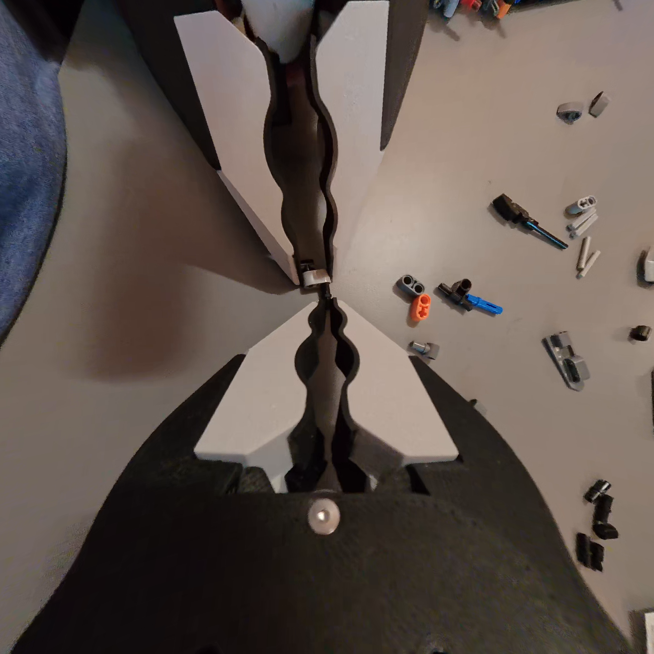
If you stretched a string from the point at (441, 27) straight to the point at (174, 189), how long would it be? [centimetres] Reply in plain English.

The vector from the point at (441, 27) to the point at (174, 189) has a length of 21.6 cm.

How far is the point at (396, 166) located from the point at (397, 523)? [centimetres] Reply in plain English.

The point at (397, 523) lies at a distance from the point at (396, 166) of about 18.9 cm.

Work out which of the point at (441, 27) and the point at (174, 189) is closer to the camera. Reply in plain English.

Between the point at (441, 27) and the point at (174, 189), the one closer to the camera is the point at (174, 189).

